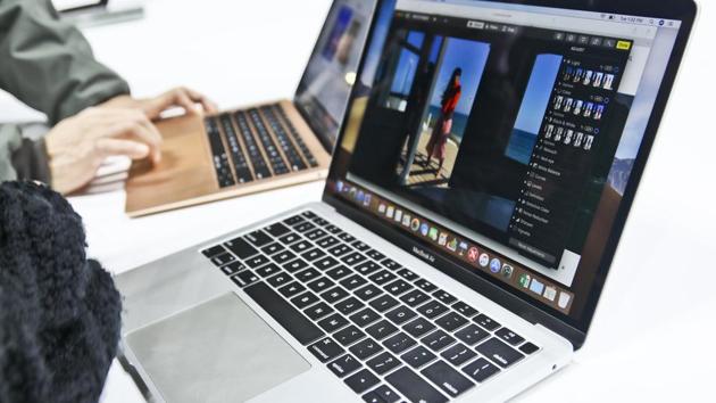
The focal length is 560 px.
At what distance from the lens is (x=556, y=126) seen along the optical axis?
41 centimetres

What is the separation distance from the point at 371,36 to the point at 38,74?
625mm

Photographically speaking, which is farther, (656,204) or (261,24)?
(261,24)

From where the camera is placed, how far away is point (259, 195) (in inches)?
27.9

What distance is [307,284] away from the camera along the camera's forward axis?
18.8 inches

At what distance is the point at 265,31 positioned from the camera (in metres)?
1.25

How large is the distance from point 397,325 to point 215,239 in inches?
9.5

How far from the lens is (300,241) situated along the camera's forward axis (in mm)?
544

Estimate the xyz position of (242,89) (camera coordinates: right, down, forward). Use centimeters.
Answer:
(-22, -22, 108)

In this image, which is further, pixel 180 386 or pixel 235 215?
pixel 235 215

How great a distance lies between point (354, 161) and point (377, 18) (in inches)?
6.1

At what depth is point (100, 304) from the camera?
0.28 meters

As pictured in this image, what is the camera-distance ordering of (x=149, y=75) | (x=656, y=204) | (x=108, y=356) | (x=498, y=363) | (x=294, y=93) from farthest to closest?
1. (x=149, y=75)
2. (x=294, y=93)
3. (x=656, y=204)
4. (x=498, y=363)
5. (x=108, y=356)

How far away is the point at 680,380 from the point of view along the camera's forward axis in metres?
0.39

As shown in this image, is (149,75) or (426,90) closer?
(426,90)

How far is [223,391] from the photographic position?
0.37 m

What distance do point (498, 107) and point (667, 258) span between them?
8.5 inches

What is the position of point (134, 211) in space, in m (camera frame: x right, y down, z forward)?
(-0.26, 0.01, 0.66)

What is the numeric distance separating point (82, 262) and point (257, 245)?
274 millimetres

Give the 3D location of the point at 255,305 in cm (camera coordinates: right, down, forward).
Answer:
(-8, 9, 46)

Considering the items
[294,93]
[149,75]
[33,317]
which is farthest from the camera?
[149,75]

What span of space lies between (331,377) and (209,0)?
1150 mm

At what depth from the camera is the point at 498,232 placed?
1.48ft
